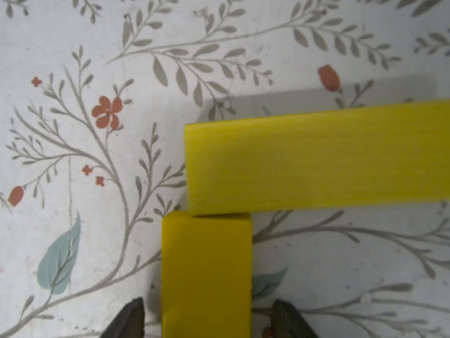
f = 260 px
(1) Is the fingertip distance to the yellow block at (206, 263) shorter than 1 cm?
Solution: No.
